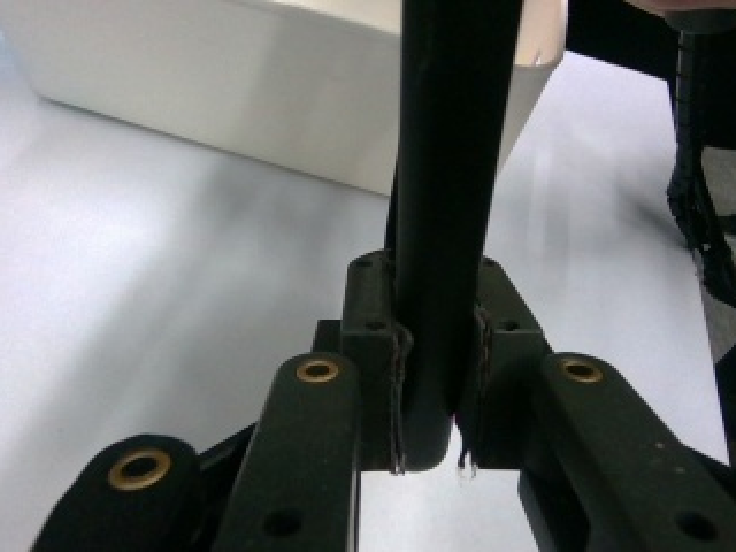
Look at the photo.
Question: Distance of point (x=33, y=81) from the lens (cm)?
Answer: 27.2 cm

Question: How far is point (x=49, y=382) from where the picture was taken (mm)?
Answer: 192 mm

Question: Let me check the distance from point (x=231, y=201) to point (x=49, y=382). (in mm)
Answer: 117 mm

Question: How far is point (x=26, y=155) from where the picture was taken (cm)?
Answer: 26.0 cm

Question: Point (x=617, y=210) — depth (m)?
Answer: 0.293 m

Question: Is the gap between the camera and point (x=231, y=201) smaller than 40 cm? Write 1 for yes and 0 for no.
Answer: 1

